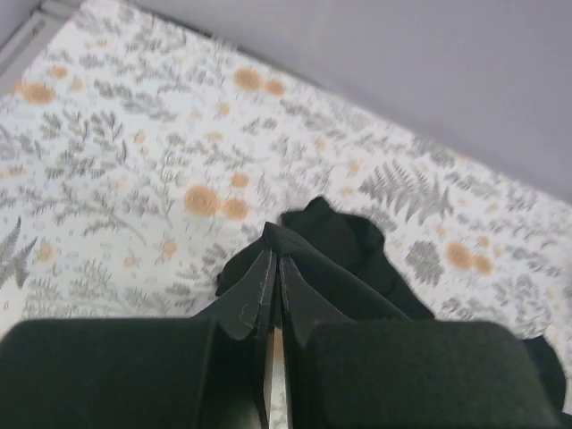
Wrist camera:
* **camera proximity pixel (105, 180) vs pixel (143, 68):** Pixel (105, 180)
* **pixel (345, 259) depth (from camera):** 39cm
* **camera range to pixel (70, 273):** 34cm
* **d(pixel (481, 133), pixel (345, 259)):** 34cm
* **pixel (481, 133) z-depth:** 55cm
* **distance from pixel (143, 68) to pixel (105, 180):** 17cm
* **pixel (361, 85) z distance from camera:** 53cm
